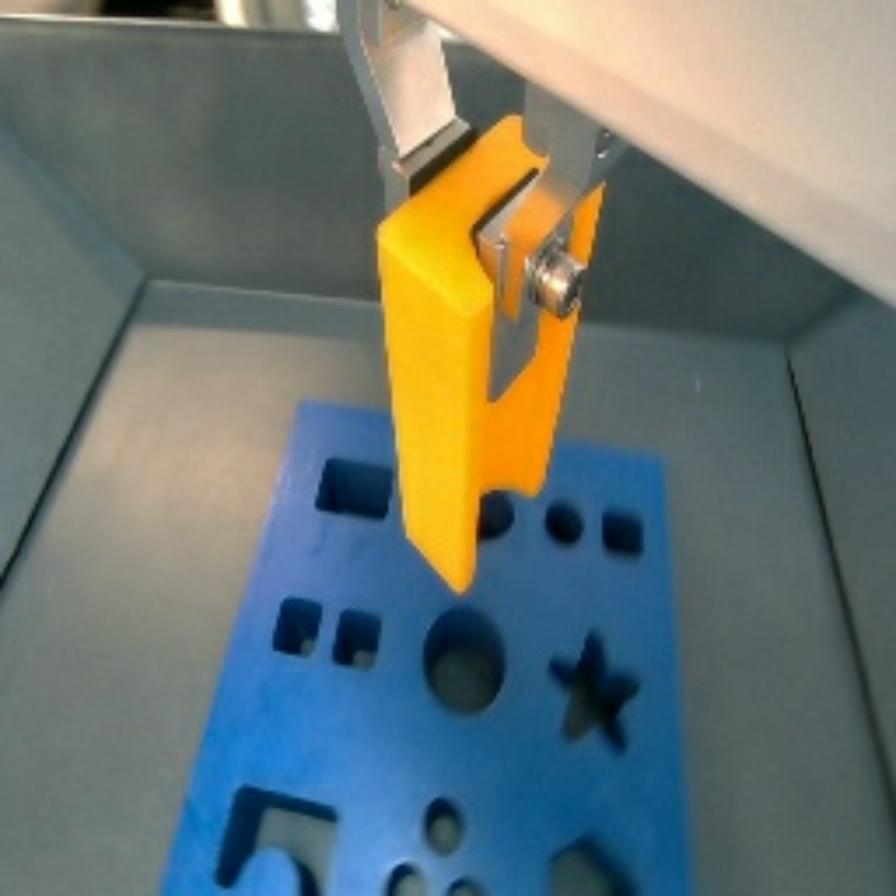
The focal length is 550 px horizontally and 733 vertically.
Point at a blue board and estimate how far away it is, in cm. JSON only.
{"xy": [372, 729], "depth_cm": 26.5}
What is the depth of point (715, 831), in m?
0.288
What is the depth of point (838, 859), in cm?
28.1
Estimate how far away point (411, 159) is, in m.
0.124
